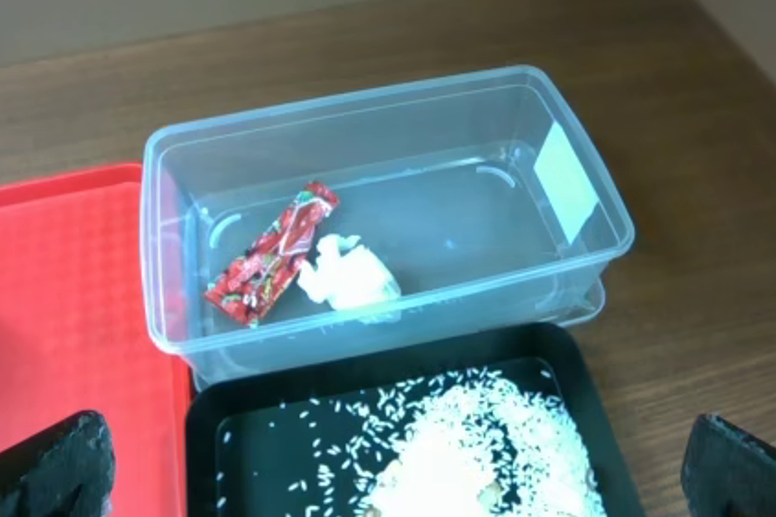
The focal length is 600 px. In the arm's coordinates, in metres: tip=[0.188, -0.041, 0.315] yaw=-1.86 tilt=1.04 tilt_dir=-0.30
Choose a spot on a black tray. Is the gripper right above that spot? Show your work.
Black tray: at (245, 470)
Spot straight below the gripper: below the picture
Gap right in the picture ≈ -0.097 m
Gap up in the picture ≈ 0.066 m
Picture right, in the arm's axes = (cos(yaw), sin(yaw)) = (cos(-1.86), sin(-1.86)) = (-0.285, -0.958)
Picture up, in the arm's axes = (-sin(yaw), cos(yaw)) = (0.958, -0.285)
Move = gap right × picture right + gap up × picture up = -0.097 × (-0.285, -0.958) + 0.066 × (0.958, -0.285) = (0.091, 0.074) m
Goal = tip + move = (0.188, -0.041) + (0.091, 0.074) = (0.279, 0.033) m
Length of the move = √(0.091² + 0.074²) = 0.117 m
Lined up (within 0.02 m)? 0.117 ≥ 0.02, so no
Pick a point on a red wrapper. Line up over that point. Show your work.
Red wrapper: at (245, 289)
Spot straight below the gripper: below the picture
Gap right in the picture ≈ -0.113 m
Gap up in the picture ≈ 0.194 m
Picture right, in the arm's axes = (cos(yaw), sin(yaw)) = (cos(-1.86), sin(-1.86)) = (-0.285, -0.958)
Picture up, in the arm's axes = (-sin(yaw), cos(yaw)) = (0.958, -0.285)
Move = gap right × picture right + gap up × picture up = -0.113 × (-0.285, -0.958) + 0.194 × (0.958, -0.285) = (0.218, 0.053) m
Goal = tip + move = (0.188, -0.041) + (0.218, 0.053) = (0.406, 0.012) m
Length of the move = √(0.218² + 0.053²) = 0.224 m
Lined up already (within 0.02 m)? 0.224 ≥ 0.02, so no
